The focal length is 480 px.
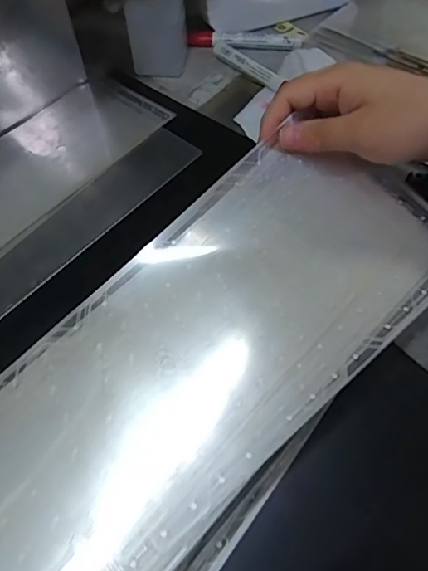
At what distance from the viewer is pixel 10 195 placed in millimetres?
464

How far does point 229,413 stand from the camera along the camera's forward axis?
0.27 m

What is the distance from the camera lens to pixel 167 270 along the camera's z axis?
312mm

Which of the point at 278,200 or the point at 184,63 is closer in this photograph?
the point at 278,200

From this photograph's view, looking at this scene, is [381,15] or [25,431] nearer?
[25,431]

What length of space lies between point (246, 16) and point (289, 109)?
0.875 ft

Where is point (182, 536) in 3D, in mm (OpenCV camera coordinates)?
(-16, 123, 247)

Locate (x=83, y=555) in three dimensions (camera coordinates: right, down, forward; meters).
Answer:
(-0.063, 0.129, 0.242)

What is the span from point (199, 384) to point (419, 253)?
176 mm

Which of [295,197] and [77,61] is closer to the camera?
[295,197]

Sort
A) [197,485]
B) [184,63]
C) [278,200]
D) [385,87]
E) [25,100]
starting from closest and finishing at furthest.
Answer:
[197,485]
[385,87]
[278,200]
[25,100]
[184,63]

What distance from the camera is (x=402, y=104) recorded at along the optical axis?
0.30 metres

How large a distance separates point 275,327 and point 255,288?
2.9 centimetres

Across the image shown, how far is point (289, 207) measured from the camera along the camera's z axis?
1.103ft

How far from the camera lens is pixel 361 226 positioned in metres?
0.34

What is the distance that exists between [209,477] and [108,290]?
0.13 m

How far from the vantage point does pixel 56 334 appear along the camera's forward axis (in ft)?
0.97

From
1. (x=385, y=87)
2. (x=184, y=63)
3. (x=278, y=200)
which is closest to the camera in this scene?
(x=385, y=87)

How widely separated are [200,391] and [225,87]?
13.25 inches

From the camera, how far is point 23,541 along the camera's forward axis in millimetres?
242

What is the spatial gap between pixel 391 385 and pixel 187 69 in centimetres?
38.4

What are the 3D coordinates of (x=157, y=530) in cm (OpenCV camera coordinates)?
(-2.8, 12.0, 24.7)

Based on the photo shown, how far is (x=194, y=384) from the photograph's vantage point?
28.1 centimetres
